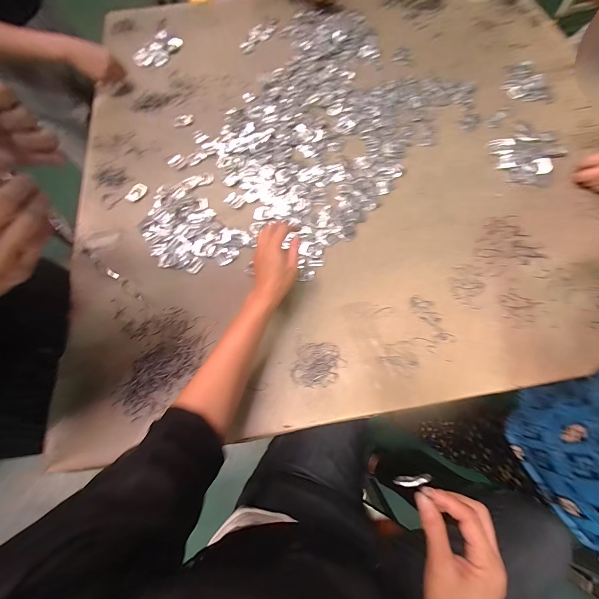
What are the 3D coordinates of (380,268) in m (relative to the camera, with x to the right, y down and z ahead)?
(0.149, -0.057, 0.521)

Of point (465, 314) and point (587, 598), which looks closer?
point (465, 314)

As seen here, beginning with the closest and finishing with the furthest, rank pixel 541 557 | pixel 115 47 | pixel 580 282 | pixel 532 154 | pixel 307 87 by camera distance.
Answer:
pixel 541 557
pixel 580 282
pixel 532 154
pixel 307 87
pixel 115 47

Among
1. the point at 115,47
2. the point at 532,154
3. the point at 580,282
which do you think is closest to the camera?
the point at 580,282

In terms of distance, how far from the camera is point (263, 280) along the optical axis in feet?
1.331

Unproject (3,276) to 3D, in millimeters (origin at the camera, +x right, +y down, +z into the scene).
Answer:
(-245, -19, 234)

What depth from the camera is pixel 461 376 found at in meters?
0.442

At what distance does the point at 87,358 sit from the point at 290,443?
1.198 ft

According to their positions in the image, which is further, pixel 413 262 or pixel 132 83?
pixel 132 83

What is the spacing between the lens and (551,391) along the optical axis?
1.594 feet

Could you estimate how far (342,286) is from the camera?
1.677 ft

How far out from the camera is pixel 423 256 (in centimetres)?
52.8

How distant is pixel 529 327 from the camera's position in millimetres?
467

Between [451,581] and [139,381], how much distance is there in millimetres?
444

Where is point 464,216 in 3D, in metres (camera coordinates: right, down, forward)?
(0.323, -0.162, 0.551)

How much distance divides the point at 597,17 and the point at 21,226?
110.8 cm

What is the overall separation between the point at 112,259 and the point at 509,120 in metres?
0.913

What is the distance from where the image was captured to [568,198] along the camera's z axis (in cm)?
54.6

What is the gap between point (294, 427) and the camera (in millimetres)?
426

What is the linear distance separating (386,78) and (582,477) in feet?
3.001

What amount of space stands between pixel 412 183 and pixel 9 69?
1.074 meters

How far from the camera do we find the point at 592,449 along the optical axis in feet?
1.232

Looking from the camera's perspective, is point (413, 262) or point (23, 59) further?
point (23, 59)
